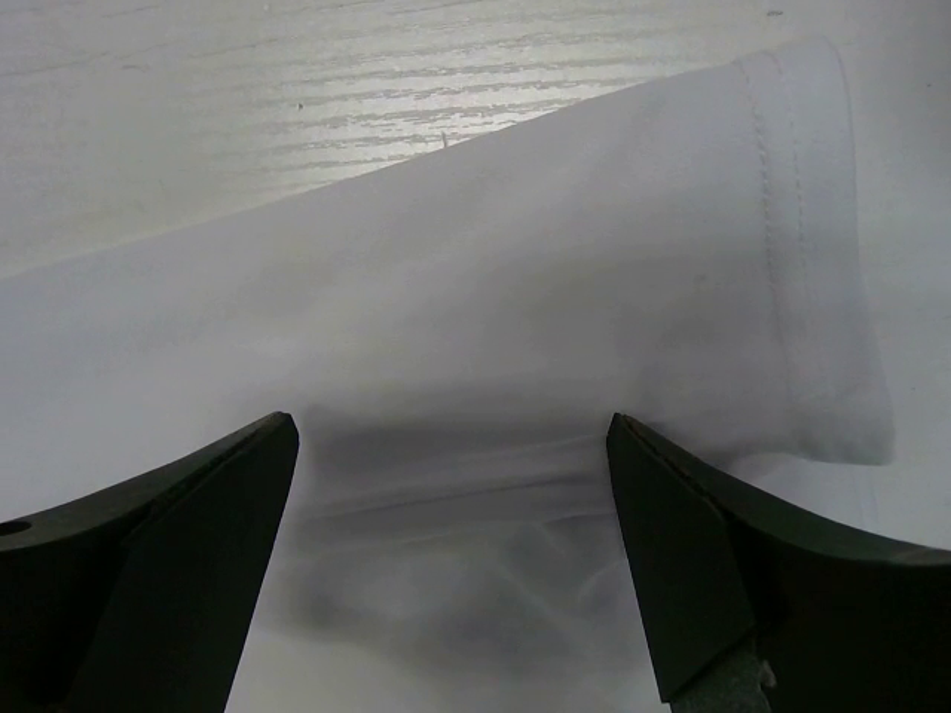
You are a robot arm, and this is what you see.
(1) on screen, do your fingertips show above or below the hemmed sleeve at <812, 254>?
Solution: below
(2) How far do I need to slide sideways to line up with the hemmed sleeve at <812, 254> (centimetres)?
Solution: 8.8 right
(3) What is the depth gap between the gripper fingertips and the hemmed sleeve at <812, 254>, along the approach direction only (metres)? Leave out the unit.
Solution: 0.029
